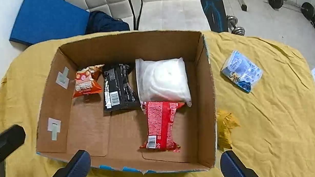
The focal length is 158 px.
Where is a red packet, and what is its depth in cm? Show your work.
Pixel: (160, 123)
Edges: (159, 150), (164, 101)
Size in the image = √((164 - 159)² + (150 - 101)²) = 49 px
Real size ≈ 9.8 cm
Distance from the camera = focal length × real size / size in the image = 158 × 9.8 / 49 = 31.6 cm
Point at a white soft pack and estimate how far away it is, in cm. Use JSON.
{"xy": [163, 81], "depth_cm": 30.8}
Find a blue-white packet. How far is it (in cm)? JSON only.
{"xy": [242, 70], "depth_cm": 34.3}
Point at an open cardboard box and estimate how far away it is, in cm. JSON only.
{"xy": [206, 100], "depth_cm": 28.1}
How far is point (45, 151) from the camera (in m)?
0.277
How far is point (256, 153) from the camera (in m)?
0.307
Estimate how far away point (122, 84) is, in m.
0.362
